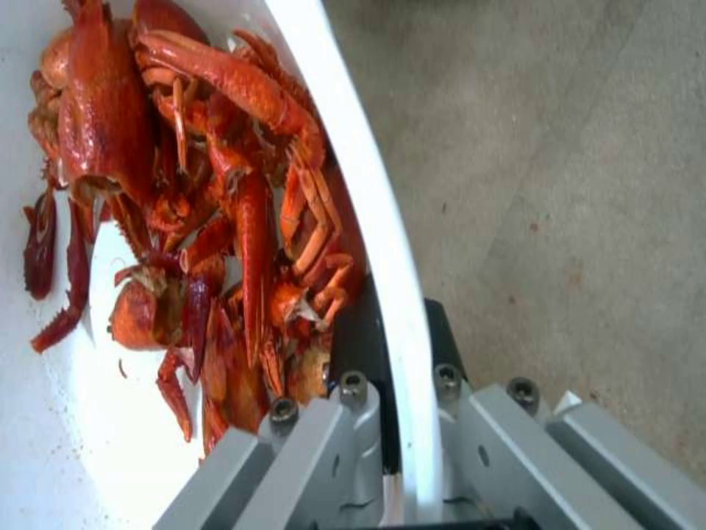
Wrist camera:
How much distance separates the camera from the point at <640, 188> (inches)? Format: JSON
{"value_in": 24.4}
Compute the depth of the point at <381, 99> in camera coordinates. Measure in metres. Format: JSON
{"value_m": 0.737}
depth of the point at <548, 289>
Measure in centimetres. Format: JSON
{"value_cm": 68.1}
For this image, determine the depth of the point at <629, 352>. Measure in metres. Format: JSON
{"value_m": 0.661}
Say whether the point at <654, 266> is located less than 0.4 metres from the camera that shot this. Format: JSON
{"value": false}
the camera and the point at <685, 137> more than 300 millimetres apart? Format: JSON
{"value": true}
